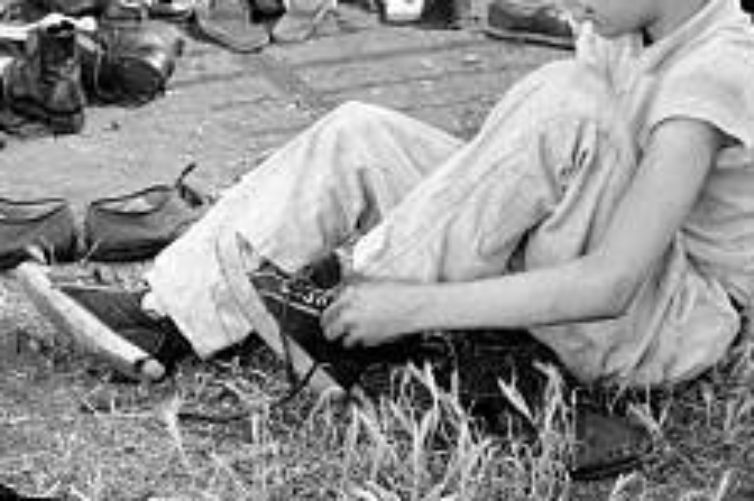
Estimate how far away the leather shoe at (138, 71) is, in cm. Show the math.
Opposite edges: (81, 66), (177, 66)
Physical size parallel to the image plane: about 24.4 cm
Size in the image = 177 - 81 = 96 px
Focal length: about 2090 px
Depth = focal length * physical size / size in the image = 2090 * 24.4 / 96 = 531.2 cm
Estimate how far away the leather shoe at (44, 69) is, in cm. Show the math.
Opposite edges: (54, 18), (54, 133)
Physical size parallel to the image plane: about 28.8 cm
Size in the image = 133 - 18 = 115 px
Depth = focal length * physical size / size in the image = 2090 * 28.8 / 115 = 523.4 cm
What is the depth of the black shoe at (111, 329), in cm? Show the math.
Opposite edges: (28, 261), (167, 376)
Physical size parallel to the image plane: about 34.1 cm
Size in the image = sqrt((167 - 28)^2 + (376 - 261)^2) = 180 px
Depth = focal length * physical size / size in the image = 2090 * 34.1 / 180 = 395.9 cm
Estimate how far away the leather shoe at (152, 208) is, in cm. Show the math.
Opposite edges: (81, 245), (207, 198)
Physical size parallel to the image plane: about 28.4 cm
Size in the image = sqrt((207 - 81)^2 + (245 - 198)^2) = 134 px
Depth = focal length * physical size / size in the image = 2090 * 28.4 / 134 = 443.0 cm
